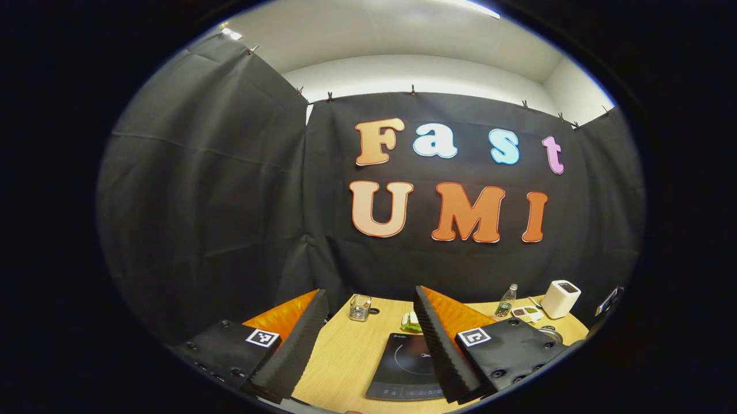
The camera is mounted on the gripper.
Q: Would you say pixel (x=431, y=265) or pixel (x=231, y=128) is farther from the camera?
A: pixel (x=431, y=265)
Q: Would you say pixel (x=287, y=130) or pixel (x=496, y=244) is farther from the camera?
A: pixel (x=287, y=130)
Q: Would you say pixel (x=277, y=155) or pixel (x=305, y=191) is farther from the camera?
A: pixel (x=305, y=191)
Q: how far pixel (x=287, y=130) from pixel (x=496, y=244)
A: 1250 millimeters
